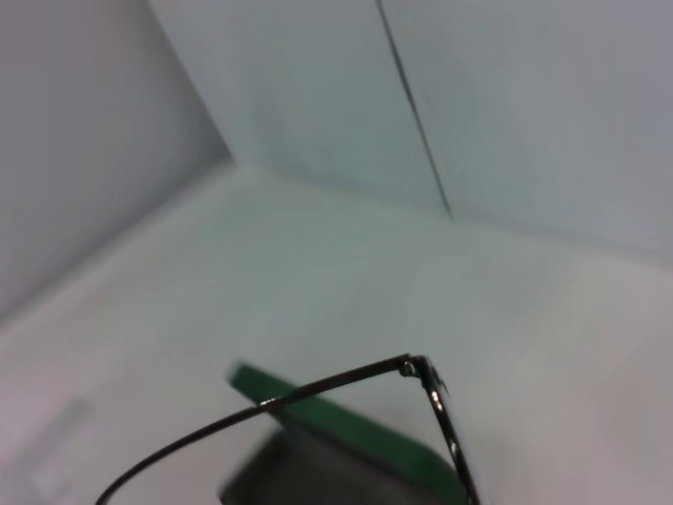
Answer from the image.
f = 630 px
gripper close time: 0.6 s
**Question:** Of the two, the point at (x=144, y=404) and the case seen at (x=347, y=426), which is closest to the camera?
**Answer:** the case seen at (x=347, y=426)

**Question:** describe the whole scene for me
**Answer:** A blurry view of a pale surface with light grey-white walls or panels behind it. At the bottom edge there's a green and dark object that looks like an open case, with a thin, shiny dark frame in front of it that looks like part of a pair of glasses.

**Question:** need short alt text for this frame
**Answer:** Thin dark frame in front of a green and black case on a pale surface, with light panels behind.

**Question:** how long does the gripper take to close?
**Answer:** The gripper close time is 0.6 s.

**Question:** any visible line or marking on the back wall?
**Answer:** Yes, a thin dark slanted line, like a seam, runs down the pale back wall.

